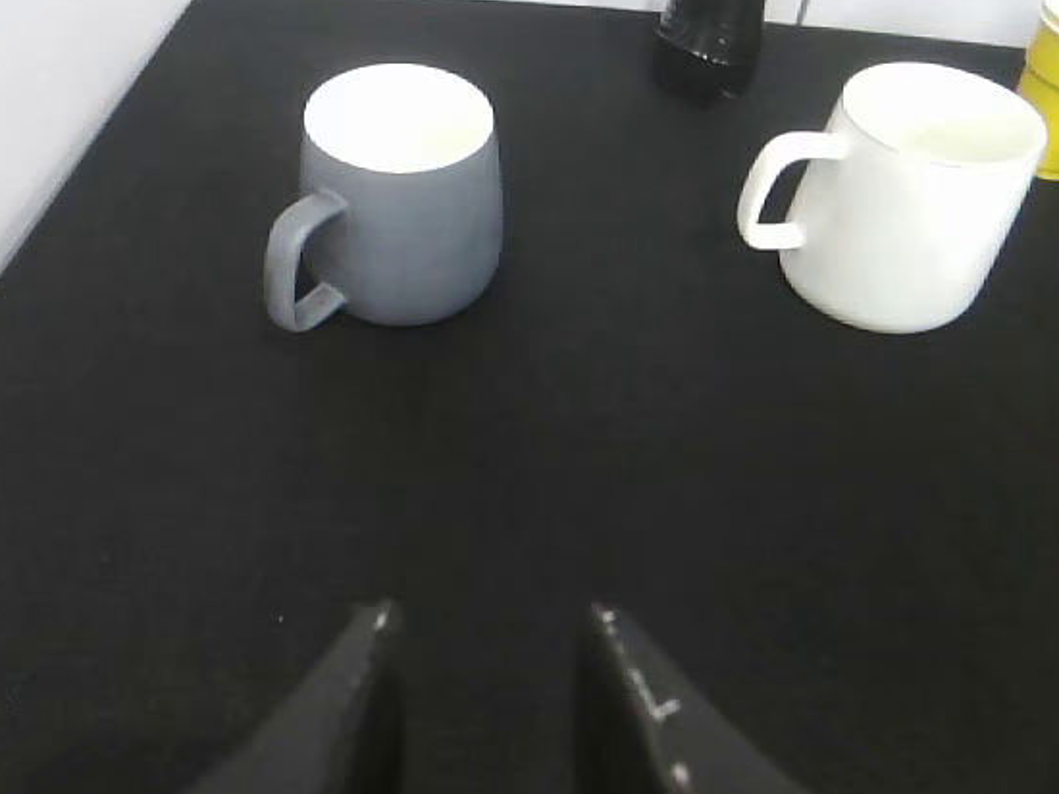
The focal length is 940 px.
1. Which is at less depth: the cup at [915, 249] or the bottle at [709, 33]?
cup
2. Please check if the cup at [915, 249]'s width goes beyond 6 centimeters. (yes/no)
yes
